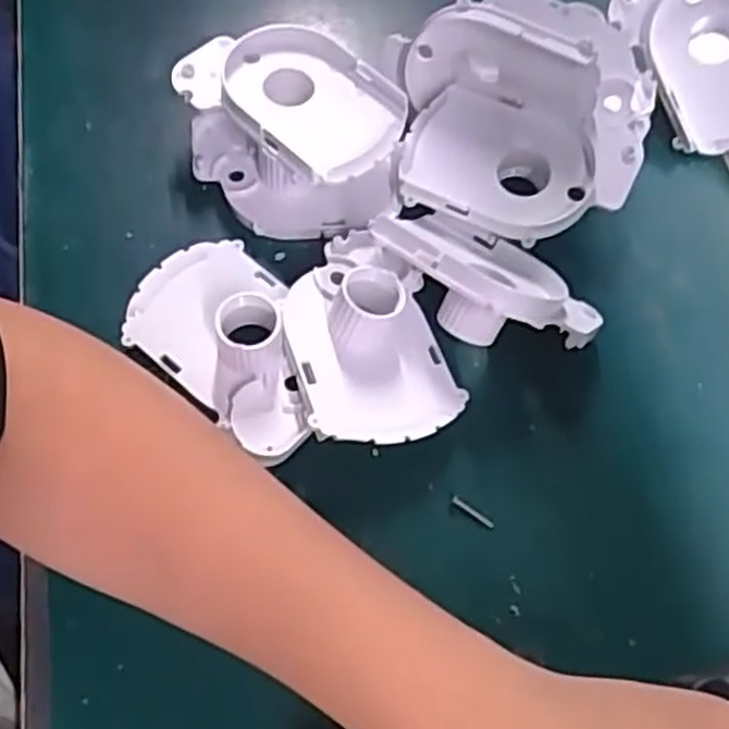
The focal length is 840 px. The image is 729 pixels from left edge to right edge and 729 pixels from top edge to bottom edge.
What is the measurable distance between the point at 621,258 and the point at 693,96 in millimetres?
95

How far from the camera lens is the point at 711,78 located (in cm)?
42.5

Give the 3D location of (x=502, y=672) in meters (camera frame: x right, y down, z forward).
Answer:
(0.040, 0.090, 0.246)

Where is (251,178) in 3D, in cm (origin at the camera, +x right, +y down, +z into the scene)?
(-5.4, -8.8, 39.4)

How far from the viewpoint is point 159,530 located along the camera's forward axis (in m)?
0.272

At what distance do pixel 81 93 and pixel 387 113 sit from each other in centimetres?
16.0

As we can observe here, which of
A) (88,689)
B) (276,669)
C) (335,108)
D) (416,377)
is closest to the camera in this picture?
(276,669)

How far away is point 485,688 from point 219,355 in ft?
0.577

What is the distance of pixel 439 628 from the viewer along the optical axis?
0.841 ft

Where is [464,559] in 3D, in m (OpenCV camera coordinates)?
(0.039, 0.078, 0.335)

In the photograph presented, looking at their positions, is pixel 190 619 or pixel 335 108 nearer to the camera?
pixel 190 619

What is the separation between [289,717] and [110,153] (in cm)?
27.3

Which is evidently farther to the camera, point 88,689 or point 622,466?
point 622,466

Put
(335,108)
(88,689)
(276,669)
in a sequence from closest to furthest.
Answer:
(276,669) < (88,689) < (335,108)

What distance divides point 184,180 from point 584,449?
0.224 meters

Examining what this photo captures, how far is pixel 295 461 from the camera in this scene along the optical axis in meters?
0.335

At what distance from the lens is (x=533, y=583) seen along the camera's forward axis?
333mm

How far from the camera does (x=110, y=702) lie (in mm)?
300

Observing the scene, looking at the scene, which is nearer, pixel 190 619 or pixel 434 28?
pixel 190 619

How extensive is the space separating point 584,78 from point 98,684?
319mm

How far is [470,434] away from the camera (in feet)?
1.158

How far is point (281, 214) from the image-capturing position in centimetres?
38.9

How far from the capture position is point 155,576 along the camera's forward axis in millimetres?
280
